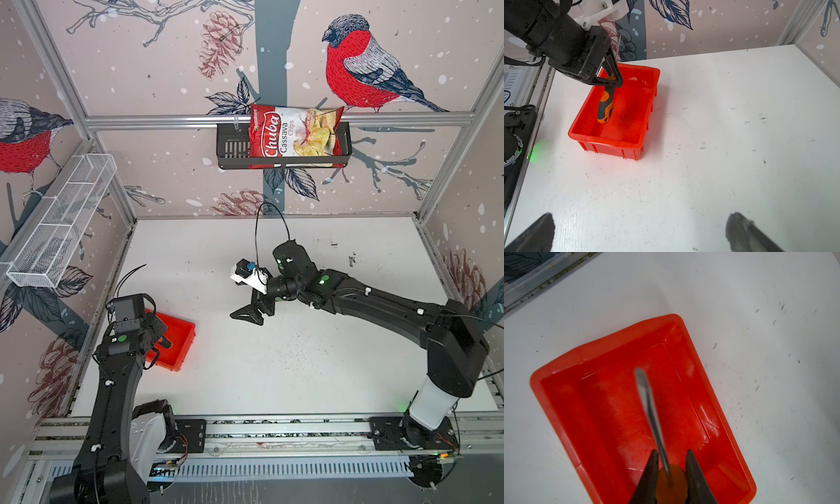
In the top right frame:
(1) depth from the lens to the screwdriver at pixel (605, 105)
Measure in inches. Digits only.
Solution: 11.3
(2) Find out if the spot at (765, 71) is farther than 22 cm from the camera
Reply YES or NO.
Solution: YES
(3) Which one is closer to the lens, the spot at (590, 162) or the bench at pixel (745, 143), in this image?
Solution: spot at (590, 162)
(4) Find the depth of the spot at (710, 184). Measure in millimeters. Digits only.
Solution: 324
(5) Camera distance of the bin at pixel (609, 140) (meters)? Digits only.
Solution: 0.280
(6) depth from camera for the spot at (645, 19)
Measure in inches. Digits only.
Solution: 19.1
